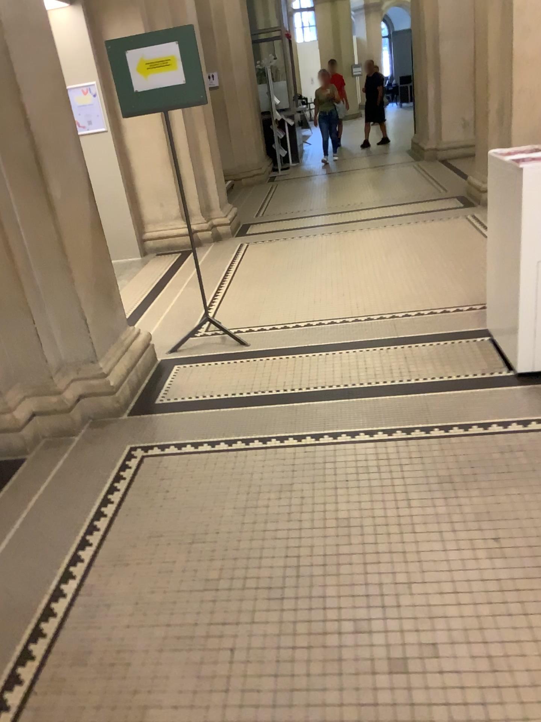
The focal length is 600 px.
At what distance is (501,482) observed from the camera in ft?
7.15

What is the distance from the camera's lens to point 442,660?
157 cm

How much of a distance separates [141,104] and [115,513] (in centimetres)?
229

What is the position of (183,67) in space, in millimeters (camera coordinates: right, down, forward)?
(-475, -1575, 3301)

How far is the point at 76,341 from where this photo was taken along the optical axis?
3070 millimetres

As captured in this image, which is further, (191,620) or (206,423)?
(206,423)

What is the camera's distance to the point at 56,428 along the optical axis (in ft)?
9.67

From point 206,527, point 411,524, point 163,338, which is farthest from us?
point 163,338

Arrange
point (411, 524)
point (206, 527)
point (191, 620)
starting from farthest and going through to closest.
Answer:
point (206, 527) > point (411, 524) > point (191, 620)

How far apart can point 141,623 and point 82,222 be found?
1935 mm

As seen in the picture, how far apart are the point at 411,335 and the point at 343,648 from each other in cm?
216

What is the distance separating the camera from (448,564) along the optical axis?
6.11 feet

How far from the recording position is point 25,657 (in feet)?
5.91

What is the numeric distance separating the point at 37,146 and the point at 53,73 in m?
0.40

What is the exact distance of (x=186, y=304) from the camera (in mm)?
4691

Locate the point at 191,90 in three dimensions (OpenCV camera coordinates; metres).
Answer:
(-0.43, -1.47, 3.34)

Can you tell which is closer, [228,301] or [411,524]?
[411,524]

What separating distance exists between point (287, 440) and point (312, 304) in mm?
1715

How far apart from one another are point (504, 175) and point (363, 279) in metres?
1.76

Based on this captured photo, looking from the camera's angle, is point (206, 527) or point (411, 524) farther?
point (206, 527)

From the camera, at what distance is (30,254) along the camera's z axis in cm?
281

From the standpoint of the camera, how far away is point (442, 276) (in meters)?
4.30

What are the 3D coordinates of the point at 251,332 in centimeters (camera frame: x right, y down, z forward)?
(-12, -13, 393)
